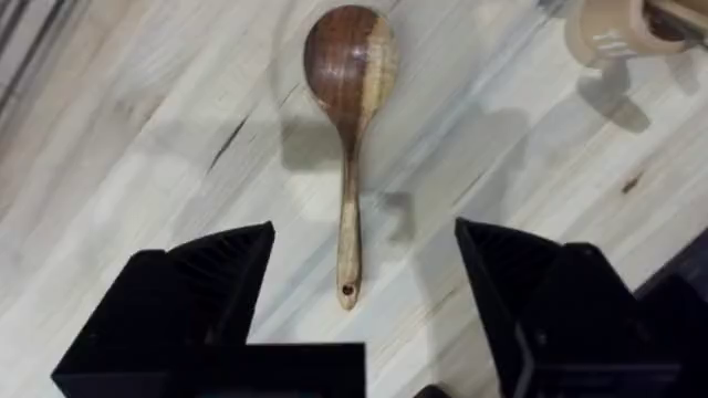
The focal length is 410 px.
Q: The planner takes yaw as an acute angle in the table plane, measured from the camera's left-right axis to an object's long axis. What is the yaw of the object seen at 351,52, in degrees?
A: About 89°.
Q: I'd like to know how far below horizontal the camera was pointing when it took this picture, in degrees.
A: About 75°.
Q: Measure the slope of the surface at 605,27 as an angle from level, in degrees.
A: About 87°.
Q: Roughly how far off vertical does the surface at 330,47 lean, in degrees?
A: About 84°.
